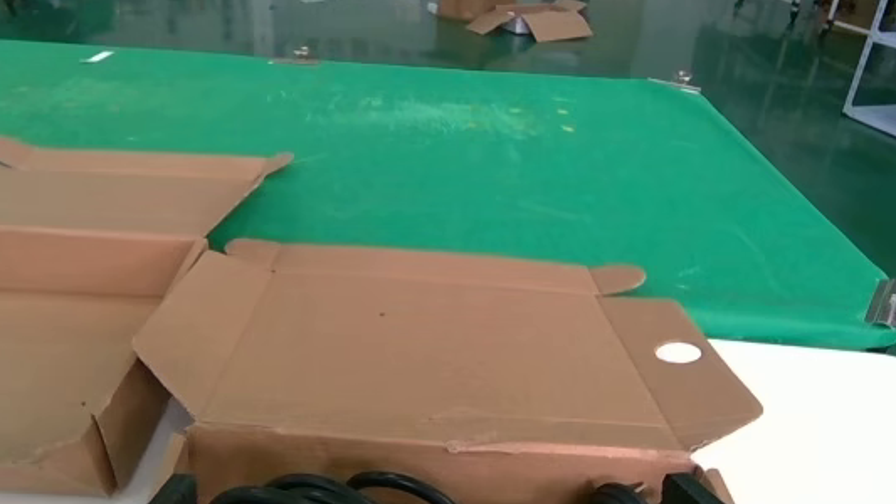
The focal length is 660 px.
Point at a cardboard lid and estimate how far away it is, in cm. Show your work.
Location: (449, 350)
Opposite edges: (142, 330), (728, 370)
Size in the image = √((728 − 142)² + (370 − 330)²) = 587 px
Actual size ≈ 31.5 cm
Distance from the camera = focal length × actual size ÷ size in the image = 660 × 31.5 ÷ 587 = 35.4 cm
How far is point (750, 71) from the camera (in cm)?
309.1
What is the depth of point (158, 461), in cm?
35.2
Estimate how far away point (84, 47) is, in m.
1.000
